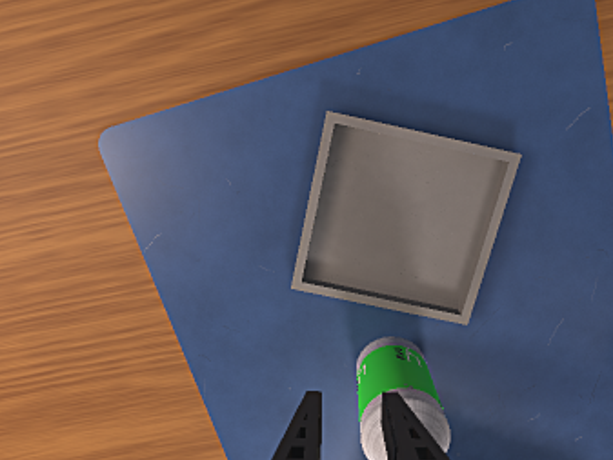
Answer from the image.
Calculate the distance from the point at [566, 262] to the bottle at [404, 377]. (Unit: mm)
About 160 mm, straight-line.
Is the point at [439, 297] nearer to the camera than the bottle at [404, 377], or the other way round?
The nearer one is the bottle at [404, 377].
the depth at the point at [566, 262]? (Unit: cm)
Looks like 34.5 cm.
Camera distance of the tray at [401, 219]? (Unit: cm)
Its depth is about 34.4 cm.
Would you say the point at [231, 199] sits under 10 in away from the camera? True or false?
false
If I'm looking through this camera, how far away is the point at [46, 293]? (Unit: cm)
It's 38.3 cm away.
